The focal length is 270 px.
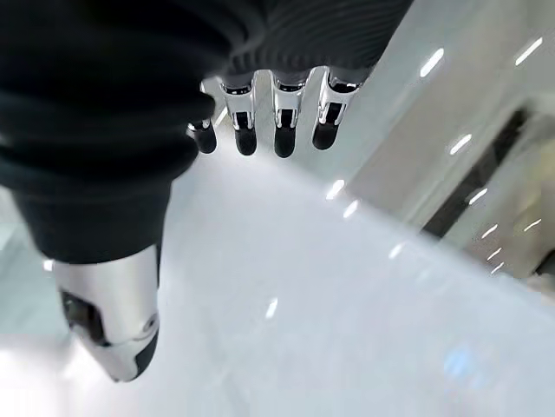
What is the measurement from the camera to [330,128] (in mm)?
163

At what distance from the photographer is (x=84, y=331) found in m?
0.07

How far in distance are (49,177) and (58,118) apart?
0.042 feet

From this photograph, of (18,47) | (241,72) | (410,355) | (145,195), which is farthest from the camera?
(410,355)

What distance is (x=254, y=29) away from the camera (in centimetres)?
6.1

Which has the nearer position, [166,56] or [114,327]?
[166,56]

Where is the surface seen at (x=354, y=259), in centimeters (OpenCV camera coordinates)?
(18.9, 8.1, 57.7)

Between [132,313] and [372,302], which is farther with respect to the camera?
[372,302]

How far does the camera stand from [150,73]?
47 mm

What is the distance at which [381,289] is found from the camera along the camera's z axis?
53.5 centimetres

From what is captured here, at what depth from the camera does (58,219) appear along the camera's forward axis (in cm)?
6.0

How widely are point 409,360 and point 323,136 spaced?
1.538 ft

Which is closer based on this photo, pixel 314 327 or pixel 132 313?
pixel 132 313

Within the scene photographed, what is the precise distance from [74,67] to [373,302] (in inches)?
22.36

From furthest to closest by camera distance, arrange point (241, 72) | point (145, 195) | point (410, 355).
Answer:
1. point (410, 355)
2. point (241, 72)
3. point (145, 195)

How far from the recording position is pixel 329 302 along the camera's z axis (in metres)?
0.54

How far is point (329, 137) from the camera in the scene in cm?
17.2

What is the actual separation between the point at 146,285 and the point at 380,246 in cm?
57.9

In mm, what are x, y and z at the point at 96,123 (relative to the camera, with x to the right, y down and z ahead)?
(-29, -17, 47)

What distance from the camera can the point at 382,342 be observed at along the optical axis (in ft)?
1.61

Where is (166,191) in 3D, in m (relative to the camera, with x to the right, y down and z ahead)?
(-0.025, -0.007, 0.069)

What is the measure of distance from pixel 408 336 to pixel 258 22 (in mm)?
557

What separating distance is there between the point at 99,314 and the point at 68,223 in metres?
0.03
